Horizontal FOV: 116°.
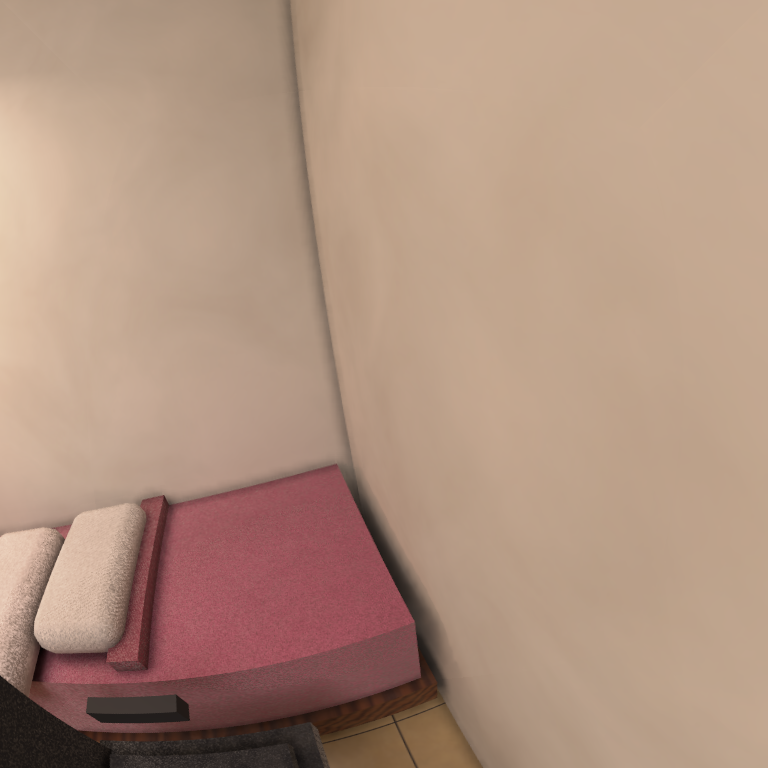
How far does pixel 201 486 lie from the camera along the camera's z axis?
3.318 feet

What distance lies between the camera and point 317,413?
1.062 metres

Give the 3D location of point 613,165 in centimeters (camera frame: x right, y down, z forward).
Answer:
(11.2, -10.7, 14.0)

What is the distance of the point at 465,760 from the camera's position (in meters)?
0.606

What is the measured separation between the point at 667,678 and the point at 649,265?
0.836ft

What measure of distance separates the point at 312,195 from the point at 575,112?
2.620 feet

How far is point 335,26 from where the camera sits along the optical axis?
0.403 meters

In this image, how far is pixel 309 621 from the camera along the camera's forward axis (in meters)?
0.632

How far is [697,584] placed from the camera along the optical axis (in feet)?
0.433

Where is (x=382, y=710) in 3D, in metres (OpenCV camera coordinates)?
(-0.004, 0.816, 0.699)

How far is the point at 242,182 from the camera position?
0.782 meters

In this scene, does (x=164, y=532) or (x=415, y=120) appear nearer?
(x=415, y=120)

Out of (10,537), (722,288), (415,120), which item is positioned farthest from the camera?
(10,537)

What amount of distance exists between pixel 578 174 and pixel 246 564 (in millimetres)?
921

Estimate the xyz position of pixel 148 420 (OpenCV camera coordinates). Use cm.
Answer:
(-64.3, 10.0, 89.4)

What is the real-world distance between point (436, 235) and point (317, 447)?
87.0 cm

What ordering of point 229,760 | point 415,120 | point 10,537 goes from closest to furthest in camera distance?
1. point 415,120
2. point 229,760
3. point 10,537

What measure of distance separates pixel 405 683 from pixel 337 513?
1.579 ft

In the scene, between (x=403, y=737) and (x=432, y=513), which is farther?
(x=403, y=737)

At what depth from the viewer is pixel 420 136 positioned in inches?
11.88

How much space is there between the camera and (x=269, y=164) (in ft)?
2.585

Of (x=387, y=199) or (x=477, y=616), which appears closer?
(x=387, y=199)

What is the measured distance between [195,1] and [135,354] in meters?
0.979
